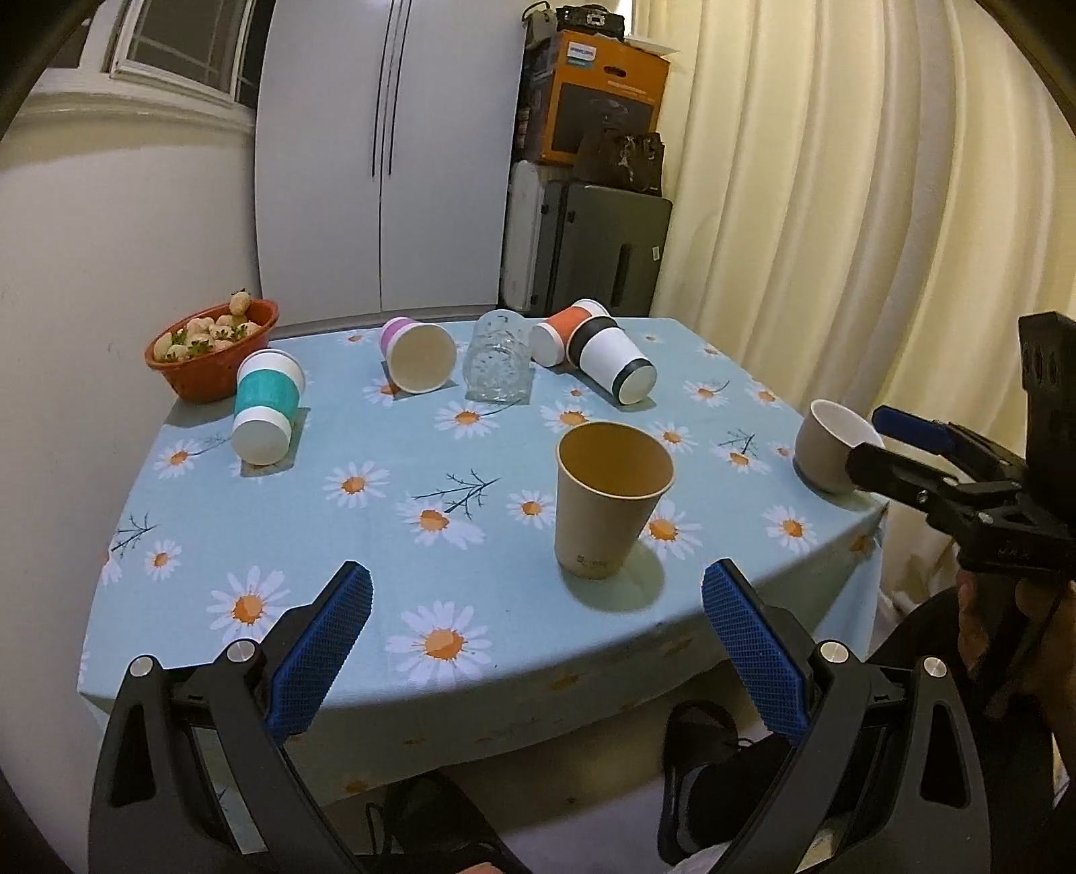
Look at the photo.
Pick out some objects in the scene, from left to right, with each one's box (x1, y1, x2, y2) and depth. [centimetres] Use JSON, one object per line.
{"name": "white and teal cup", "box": [231, 348, 305, 466], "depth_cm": 30.6}
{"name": "white and orange cup", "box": [379, 317, 457, 394], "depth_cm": 40.6}
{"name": "clear glass cup", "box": [463, 309, 533, 403], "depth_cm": 41.0}
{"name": "white and orange cup", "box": [530, 299, 609, 367], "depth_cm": 47.2}
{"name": "dark gray suitcase", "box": [535, 182, 671, 317], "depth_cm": 119.3}
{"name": "brown paper cup", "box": [555, 422, 674, 579], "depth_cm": 27.5}
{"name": "white and orange cup", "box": [566, 315, 658, 405], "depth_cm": 44.6}
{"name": "black shoe", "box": [657, 701, 740, 865], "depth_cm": 48.0}
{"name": "white cup", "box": [794, 399, 884, 494], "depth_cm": 33.9}

